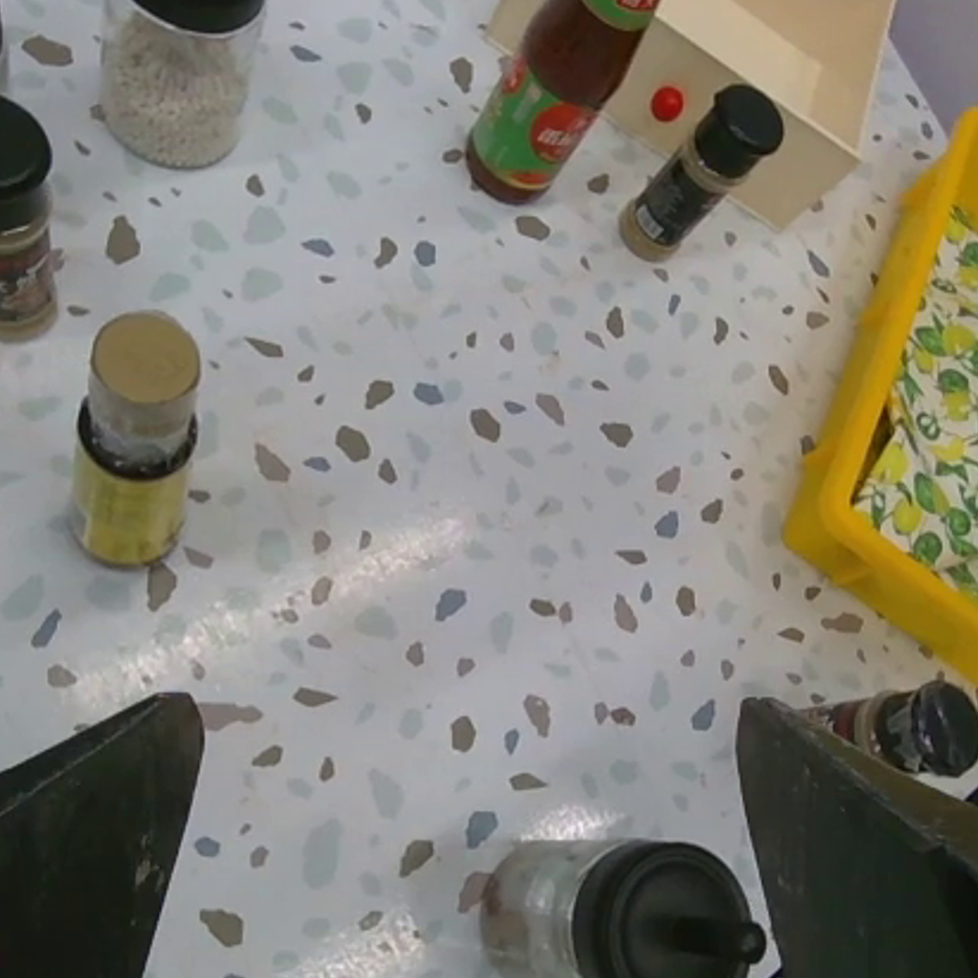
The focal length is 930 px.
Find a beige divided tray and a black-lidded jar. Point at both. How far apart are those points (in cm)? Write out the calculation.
Beige divided tray: at (800, 39), depth: about 65.3 cm
Black-lidded jar: at (736, 132), depth: about 45.8 cm
Difference across the image: about 18.2 cm
Depth difference = 65.3 - 45.8 = 19.5 cm
Straight-line distance = sqrt(difference across the image^2 + depth difference^2) = sqrt(18.2^2 + 19.5^2) = 26.7 cm
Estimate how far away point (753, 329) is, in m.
0.570
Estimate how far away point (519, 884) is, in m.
0.383
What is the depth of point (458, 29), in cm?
54.1
